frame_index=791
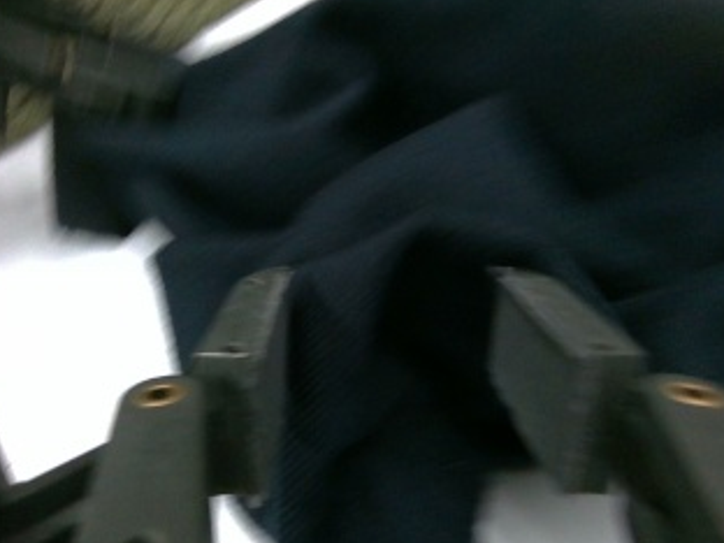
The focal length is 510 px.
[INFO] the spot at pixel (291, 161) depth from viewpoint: 19 cm
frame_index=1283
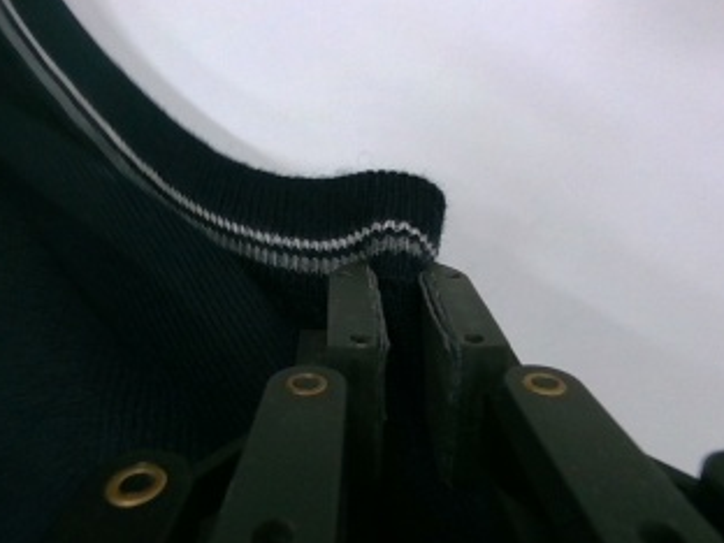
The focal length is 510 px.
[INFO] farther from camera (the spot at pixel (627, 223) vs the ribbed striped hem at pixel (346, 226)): the spot at pixel (627, 223)
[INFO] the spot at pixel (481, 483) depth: 9 cm
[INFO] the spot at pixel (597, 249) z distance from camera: 15 cm
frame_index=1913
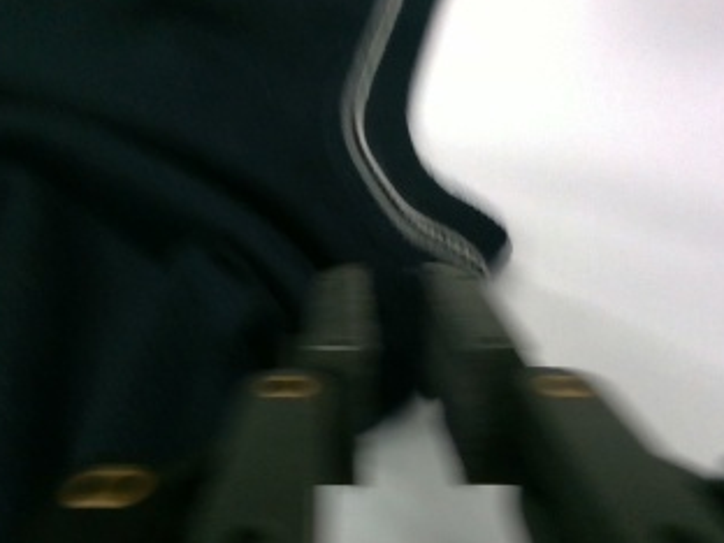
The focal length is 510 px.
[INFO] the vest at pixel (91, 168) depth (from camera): 17 cm
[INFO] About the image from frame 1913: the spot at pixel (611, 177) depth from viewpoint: 16 cm
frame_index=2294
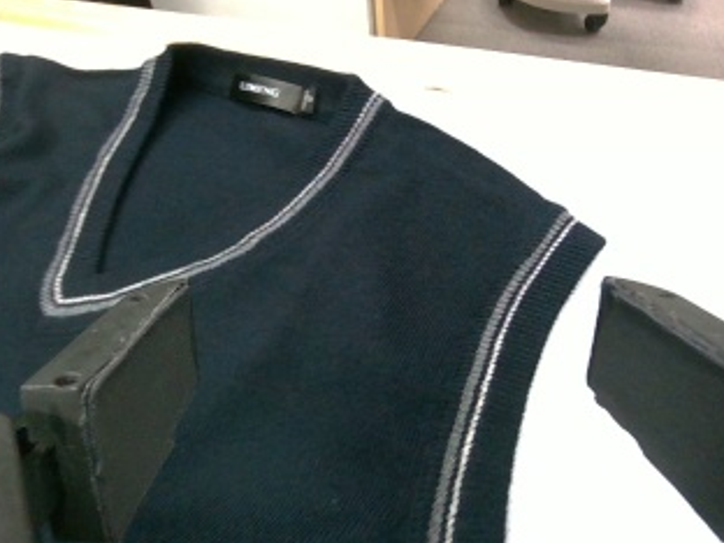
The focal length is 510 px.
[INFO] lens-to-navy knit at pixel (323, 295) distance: 21 cm
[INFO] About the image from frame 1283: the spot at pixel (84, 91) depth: 16 cm
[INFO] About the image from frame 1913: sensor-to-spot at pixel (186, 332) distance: 13 cm
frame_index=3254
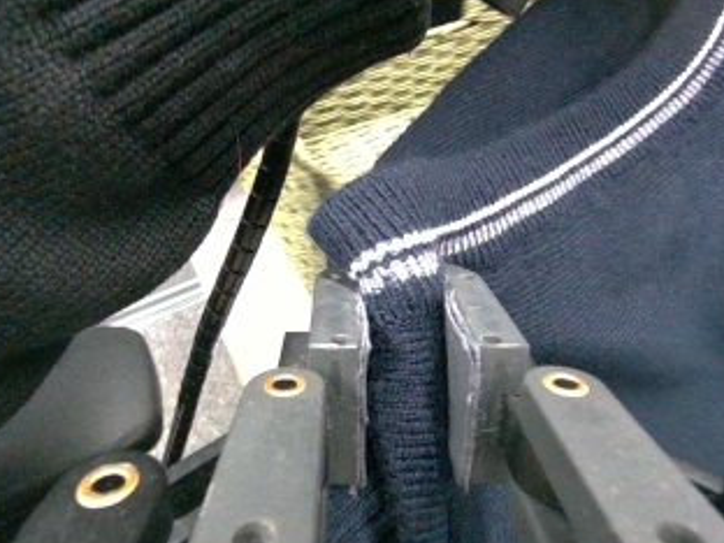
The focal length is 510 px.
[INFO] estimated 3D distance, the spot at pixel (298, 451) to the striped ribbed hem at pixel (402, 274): 4 cm
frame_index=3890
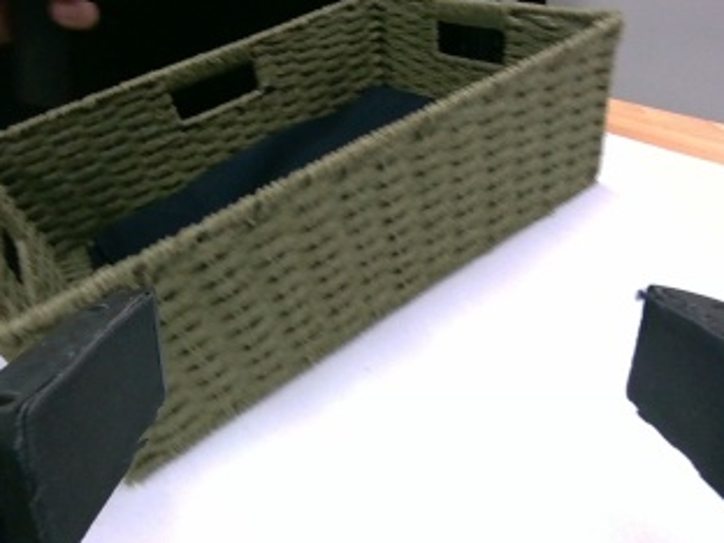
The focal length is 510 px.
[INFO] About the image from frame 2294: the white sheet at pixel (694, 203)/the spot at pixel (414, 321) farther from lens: the white sheet at pixel (694, 203)
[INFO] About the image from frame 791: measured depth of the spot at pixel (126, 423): 6 cm
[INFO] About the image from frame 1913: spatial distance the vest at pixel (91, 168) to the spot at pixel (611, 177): 17 cm
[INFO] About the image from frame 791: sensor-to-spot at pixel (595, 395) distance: 7 cm
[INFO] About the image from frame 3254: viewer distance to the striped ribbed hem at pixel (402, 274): 9 cm
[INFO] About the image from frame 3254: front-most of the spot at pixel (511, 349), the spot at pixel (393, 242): the spot at pixel (511, 349)
